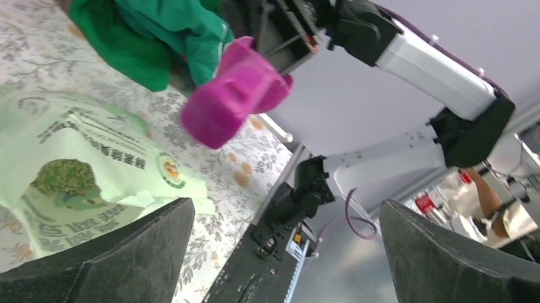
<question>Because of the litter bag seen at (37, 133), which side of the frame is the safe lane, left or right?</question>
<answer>right</answer>
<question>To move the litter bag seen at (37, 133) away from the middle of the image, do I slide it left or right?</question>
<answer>left</answer>
